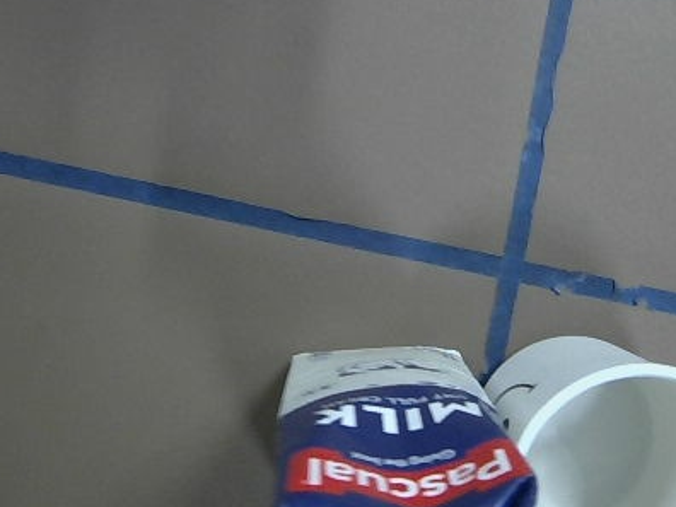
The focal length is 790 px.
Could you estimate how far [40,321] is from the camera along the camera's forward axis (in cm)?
35.4

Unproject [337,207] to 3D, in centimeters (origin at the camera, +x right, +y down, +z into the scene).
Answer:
(0.0, -2.1, 35.2)

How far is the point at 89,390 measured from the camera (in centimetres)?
35.6

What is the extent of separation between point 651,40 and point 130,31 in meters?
0.23

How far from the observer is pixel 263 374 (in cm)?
35.6

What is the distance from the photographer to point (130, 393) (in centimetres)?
35.6

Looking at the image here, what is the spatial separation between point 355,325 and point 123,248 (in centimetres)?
10.8

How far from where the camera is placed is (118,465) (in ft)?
1.18

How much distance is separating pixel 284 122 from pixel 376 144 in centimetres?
4.2

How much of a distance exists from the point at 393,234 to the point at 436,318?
1.66 inches

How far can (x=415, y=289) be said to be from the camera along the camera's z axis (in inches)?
13.98

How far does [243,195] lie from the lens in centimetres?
35.2

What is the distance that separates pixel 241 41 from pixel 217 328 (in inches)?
5.01

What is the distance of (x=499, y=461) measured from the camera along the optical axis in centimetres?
21.9

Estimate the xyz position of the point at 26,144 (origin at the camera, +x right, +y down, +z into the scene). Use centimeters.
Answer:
(-13.6, -4.8, 34.9)

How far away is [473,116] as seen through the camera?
351 mm

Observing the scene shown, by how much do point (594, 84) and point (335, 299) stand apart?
15.1cm

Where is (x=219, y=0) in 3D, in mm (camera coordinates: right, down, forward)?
(-52, -111, 346)
